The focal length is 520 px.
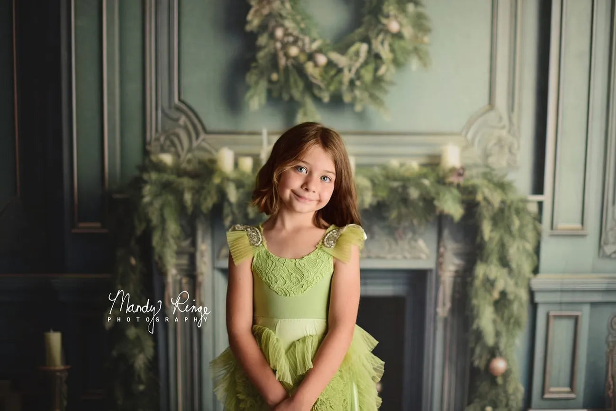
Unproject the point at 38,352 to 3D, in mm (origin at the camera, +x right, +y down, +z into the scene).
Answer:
(-1227, 671, 2367)

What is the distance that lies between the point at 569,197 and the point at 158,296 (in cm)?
187

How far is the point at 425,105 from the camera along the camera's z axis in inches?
91.2

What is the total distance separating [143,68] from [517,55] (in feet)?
5.40

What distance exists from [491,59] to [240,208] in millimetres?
1283

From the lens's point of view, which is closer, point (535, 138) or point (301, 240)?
point (301, 240)

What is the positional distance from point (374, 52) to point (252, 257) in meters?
1.27

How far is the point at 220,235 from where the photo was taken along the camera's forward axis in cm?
228

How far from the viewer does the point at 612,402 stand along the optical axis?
2369mm

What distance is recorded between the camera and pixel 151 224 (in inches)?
85.4

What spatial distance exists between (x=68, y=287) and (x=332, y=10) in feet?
5.51

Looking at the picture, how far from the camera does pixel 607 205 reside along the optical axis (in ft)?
7.64

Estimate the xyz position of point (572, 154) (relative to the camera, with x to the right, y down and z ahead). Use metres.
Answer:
(1.17, -0.23, 2.31)

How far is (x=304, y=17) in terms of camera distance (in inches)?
88.7

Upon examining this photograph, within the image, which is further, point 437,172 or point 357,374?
point 437,172

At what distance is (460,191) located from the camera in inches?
86.8

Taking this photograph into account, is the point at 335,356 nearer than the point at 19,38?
Yes

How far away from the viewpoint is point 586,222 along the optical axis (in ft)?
7.64

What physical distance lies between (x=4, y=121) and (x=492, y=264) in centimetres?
223

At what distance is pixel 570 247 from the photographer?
233 cm

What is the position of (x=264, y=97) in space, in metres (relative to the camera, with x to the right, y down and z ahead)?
(-0.19, -0.47, 2.27)
